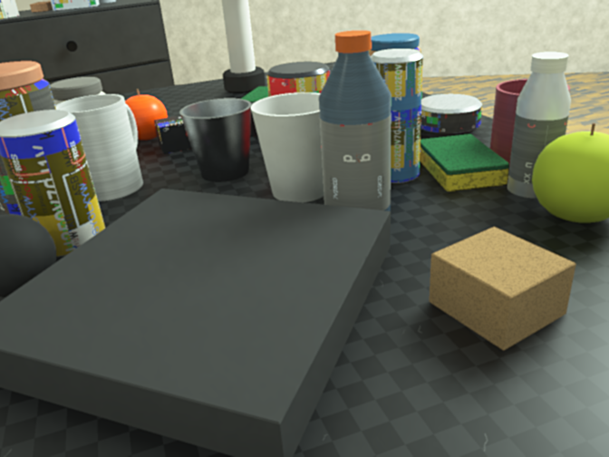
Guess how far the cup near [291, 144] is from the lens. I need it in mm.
520

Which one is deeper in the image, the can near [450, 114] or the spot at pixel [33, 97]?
can near [450, 114]

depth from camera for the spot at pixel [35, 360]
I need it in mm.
310

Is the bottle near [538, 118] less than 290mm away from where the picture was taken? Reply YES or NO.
NO

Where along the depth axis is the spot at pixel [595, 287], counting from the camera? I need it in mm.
394

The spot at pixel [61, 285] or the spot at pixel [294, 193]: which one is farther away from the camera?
spot at pixel [294, 193]

